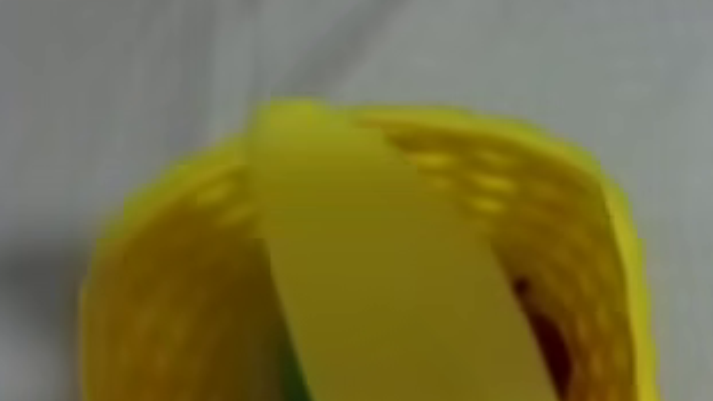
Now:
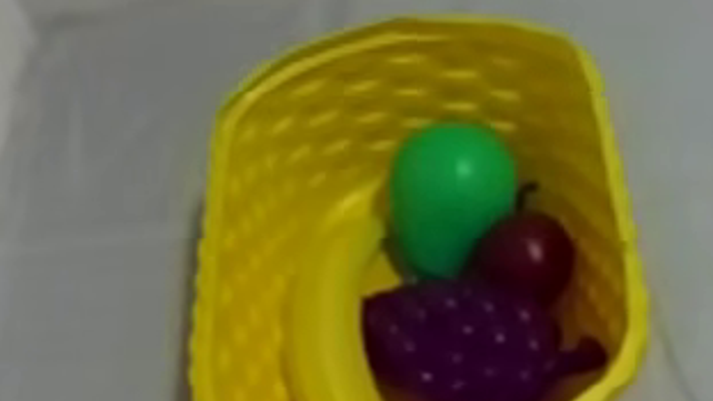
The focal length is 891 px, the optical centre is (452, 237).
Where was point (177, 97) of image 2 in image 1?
[51, 108]
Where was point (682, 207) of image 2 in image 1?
out of view
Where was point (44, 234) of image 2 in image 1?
out of view
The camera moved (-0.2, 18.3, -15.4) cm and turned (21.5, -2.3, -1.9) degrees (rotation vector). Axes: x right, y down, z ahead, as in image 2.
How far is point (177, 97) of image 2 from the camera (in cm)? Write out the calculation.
In image 1: (51, 108)
Lens distortion: too large to triangulate
Depth ≈ 57.8 cm
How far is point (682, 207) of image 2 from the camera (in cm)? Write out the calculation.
In image 1: out of view, so can't triangulate
Depth ≈ 48.8 cm
